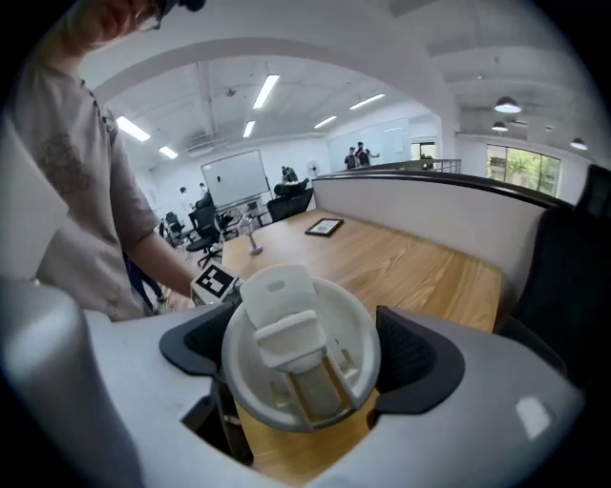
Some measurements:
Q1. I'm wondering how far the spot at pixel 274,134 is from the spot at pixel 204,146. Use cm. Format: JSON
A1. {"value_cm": 270}

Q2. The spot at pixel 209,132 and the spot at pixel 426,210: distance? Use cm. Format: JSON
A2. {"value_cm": 598}

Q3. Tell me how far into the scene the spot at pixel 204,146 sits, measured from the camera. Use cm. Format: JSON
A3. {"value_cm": 400}

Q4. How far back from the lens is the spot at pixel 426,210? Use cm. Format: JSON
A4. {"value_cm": 48}

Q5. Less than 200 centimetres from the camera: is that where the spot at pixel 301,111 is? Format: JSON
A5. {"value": false}

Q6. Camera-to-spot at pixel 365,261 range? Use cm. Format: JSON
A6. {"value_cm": 50}

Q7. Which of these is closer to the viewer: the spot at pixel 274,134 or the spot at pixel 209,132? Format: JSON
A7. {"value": "spot at pixel 209,132"}

